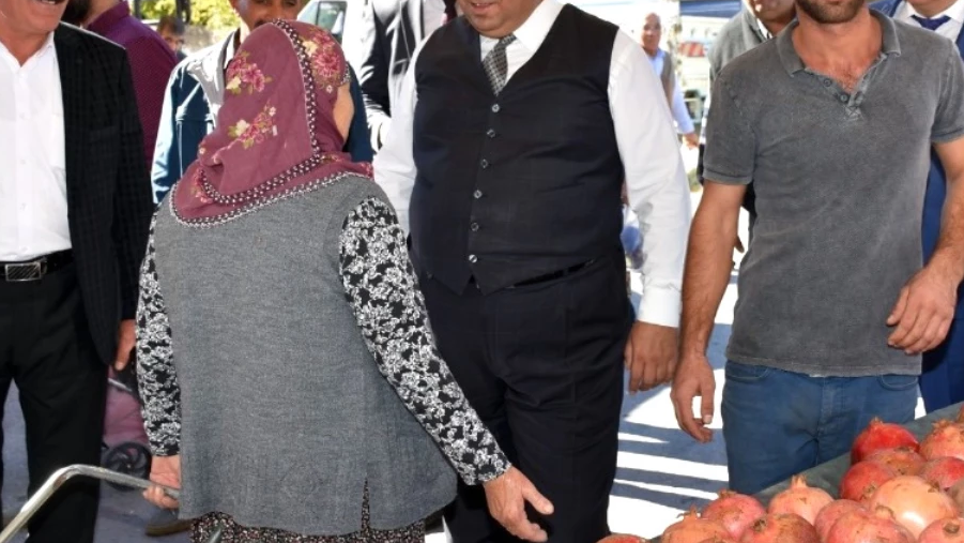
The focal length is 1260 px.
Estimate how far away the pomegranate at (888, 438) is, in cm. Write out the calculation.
Opposite edges: (850, 453), (917, 440)
Actual size: about 12.3 cm
Apparent size = sqrt((917 - 850)^2 + (453 - 440)^2) = 68 px
Distance from the camera = focal length * actual size / apparent size = 1260 * 12.3 / 68 = 227.9 cm
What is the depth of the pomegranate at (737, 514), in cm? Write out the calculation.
Opposite edges: (723, 528), (754, 497)
Actual size: about 6.9 cm
Apparent size = sqrt((754 - 723)^2 + (528 - 497)^2) = 44 px
Distance from the camera = focal length * actual size / apparent size = 1260 * 6.9 / 44 = 197.6 cm
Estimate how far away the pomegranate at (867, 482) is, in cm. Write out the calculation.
Opposite edges: (839, 496), (885, 462)
Actual size: about 9.2 cm
Apparent size = sqrt((885 - 839)^2 + (496 - 462)^2) = 57 px
Distance from the camera = focal length * actual size / apparent size = 1260 * 9.2 / 57 = 203.4 cm
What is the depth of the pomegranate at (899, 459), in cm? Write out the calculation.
Opposite edges: (865, 460), (925, 460)
Actual size: about 10.3 cm
Apparent size = 925 - 865 = 60 px
Distance from the camera = focal length * actual size / apparent size = 1260 * 10.3 / 60 = 216.3 cm
